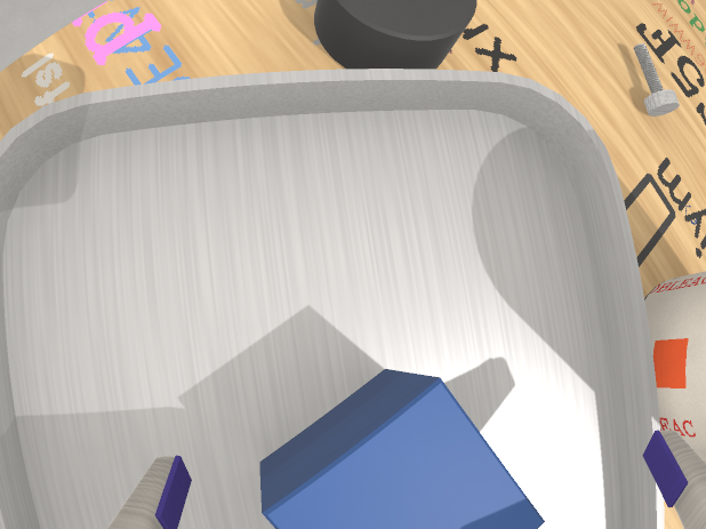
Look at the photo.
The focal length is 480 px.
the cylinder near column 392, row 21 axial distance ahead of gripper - 7cm.
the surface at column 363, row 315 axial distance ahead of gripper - 4cm.
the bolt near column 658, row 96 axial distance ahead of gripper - 11cm.
